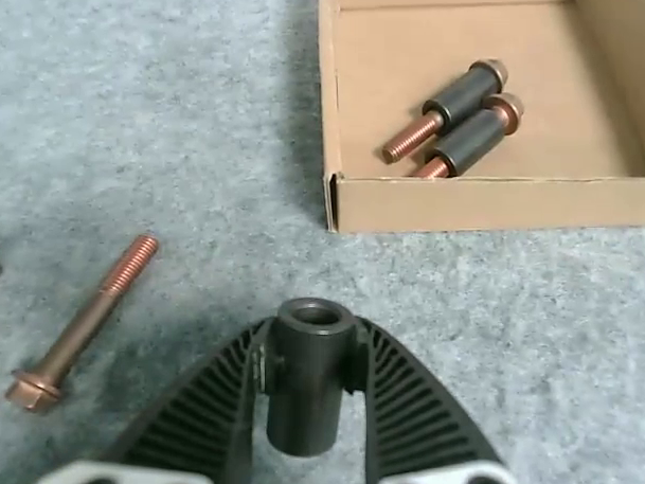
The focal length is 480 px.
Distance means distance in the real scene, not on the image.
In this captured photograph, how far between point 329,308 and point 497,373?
77 millimetres

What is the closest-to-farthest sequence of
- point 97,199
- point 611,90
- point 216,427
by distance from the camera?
point 216,427
point 97,199
point 611,90

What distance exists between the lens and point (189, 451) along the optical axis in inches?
3.14

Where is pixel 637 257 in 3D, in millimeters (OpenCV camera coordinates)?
(125, 6, 187)

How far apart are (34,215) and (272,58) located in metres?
0.14

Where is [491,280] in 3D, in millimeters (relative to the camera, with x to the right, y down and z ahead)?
(66, 15, 184)

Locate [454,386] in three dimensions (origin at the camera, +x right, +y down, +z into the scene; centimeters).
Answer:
(4.6, 5.0, 16.4)

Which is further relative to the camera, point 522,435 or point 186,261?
point 186,261

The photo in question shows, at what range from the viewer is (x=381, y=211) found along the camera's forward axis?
0.602ft

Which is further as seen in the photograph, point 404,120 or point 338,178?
point 404,120

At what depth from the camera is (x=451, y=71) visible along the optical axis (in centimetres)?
24.1

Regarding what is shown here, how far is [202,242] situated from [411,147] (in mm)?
98

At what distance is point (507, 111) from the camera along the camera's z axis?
8.11 inches

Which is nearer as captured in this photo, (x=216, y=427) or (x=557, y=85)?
(x=216, y=427)

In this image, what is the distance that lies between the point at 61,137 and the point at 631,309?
0.25 metres

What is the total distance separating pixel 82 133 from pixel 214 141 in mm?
63

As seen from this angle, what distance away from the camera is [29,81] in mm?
247

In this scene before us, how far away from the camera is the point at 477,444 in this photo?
8.1cm

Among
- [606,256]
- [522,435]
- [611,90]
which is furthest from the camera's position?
[611,90]

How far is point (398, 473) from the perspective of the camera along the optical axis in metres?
0.08

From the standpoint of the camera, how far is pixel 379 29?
259mm

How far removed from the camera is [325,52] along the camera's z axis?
0.19 m

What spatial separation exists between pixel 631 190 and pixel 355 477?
140mm
